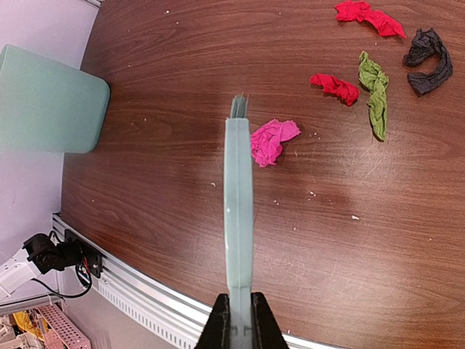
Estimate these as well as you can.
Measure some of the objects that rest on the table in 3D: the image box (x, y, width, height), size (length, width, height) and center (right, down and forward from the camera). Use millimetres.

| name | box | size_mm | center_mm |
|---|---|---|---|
| green cloth | [359, 51, 30, 90] | [105, 34, 26] | [164, -93, 243] |
| red cloth | [310, 73, 50, 33] | [60, 27, 23] | [124, -105, 267] |

